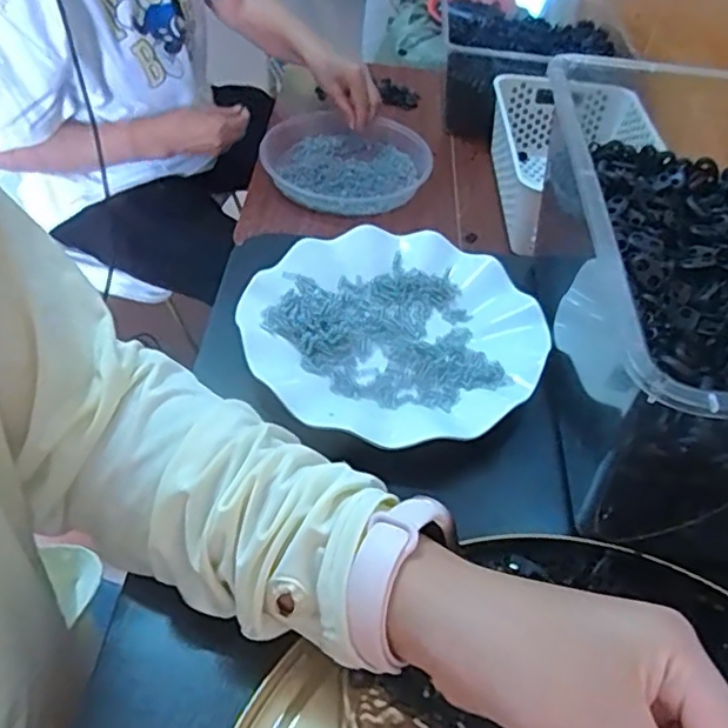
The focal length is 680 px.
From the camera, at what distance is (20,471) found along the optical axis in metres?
0.299

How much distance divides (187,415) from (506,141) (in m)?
0.759

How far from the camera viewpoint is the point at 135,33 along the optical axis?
93.9 cm

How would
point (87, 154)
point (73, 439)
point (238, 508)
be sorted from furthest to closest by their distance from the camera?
point (87, 154) → point (73, 439) → point (238, 508)

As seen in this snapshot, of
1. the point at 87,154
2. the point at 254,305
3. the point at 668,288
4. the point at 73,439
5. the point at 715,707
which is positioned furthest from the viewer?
the point at 87,154

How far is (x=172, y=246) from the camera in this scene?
3.139ft

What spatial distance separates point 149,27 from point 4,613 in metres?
0.912

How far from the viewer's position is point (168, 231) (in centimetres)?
96.9

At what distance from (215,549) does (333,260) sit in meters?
0.246

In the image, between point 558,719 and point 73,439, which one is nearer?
point 558,719

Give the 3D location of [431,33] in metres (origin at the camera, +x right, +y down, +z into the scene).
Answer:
(0.148, -0.728, 1.462)

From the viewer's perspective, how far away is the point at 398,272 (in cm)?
47.5

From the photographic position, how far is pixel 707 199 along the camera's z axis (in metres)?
0.445

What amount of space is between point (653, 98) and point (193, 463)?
102.2 centimetres

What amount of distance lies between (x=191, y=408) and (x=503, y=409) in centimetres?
17.2

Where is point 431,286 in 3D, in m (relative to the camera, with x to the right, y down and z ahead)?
(0.047, -0.055, 0.469)

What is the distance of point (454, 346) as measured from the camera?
0.437 m

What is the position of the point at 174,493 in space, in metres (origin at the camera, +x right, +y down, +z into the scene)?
(-0.077, 0.052, 0.285)

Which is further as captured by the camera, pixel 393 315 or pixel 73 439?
pixel 393 315

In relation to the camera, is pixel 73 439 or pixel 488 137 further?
pixel 488 137

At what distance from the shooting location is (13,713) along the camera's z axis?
0.854 feet

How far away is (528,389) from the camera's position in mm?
391

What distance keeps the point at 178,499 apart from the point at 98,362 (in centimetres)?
7.4
